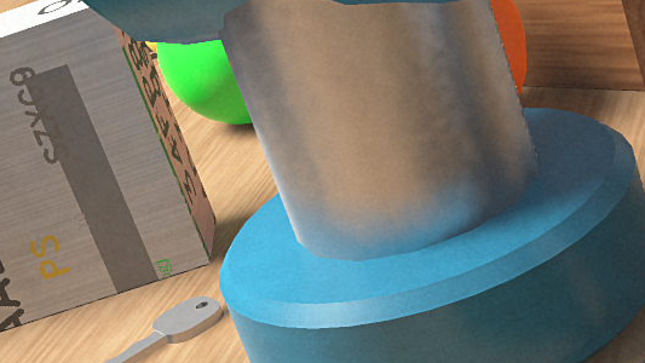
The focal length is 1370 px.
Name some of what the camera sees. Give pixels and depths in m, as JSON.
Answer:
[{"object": "key", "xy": [165, 332], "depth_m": 0.404}]

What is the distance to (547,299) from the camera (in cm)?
30.4

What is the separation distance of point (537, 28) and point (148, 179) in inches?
5.87

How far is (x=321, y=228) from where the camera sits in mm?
328

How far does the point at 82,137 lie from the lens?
431 mm

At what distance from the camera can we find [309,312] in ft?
1.024

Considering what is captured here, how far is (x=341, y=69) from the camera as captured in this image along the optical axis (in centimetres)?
30.4

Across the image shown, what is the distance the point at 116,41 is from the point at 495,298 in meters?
0.171

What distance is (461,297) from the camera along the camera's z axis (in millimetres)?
299

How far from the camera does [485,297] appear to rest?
0.299 meters

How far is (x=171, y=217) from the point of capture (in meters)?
0.441

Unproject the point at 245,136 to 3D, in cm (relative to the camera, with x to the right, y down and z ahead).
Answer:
(-3.2, -1.9, 56.0)

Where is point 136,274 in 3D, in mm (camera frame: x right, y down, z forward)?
(-61, 30, 448)
